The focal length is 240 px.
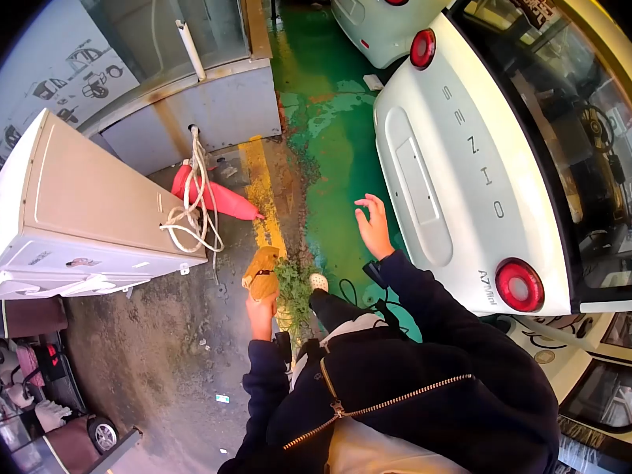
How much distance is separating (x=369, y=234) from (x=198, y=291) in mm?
1258

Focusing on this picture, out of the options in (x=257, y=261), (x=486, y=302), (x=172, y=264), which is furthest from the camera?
(x=172, y=264)

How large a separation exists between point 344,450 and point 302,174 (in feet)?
4.81

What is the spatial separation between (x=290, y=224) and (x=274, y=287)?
3.196ft

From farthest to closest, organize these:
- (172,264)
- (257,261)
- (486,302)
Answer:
(172,264) > (486,302) > (257,261)

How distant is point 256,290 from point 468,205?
0.67 metres

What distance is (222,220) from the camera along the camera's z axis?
1436 mm

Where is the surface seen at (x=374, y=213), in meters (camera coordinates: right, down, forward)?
(0.128, -0.052, 0.520)

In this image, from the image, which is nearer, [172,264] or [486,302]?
[486,302]

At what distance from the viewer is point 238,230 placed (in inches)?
56.62

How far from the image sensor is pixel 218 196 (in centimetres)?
136.2

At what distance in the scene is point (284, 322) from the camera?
128.8cm

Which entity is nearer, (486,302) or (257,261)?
(257,261)

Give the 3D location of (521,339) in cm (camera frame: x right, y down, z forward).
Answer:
(96.0, 45.6, 74.8)

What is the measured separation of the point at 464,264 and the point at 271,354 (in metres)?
0.70

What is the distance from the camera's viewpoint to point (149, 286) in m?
1.33

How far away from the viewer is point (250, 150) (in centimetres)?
150.7

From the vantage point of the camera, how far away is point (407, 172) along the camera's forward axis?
921 mm

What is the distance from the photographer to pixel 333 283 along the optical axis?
1561mm

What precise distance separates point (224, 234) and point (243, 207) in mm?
204

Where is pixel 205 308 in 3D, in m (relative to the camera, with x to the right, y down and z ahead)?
(-0.692, 0.434, 1.359)

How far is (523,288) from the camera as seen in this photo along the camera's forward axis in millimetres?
511

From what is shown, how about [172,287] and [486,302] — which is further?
[172,287]
